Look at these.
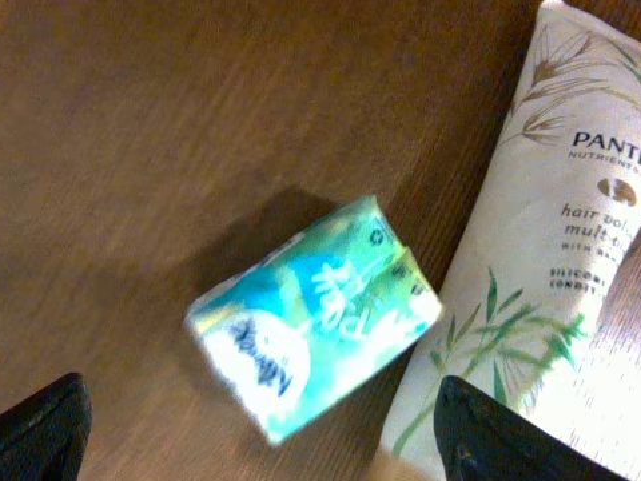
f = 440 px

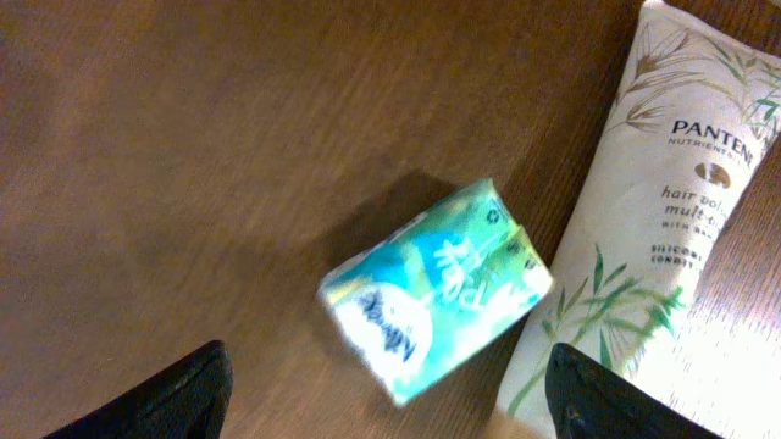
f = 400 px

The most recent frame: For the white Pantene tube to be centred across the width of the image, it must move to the left.
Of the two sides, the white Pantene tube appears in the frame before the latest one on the right.
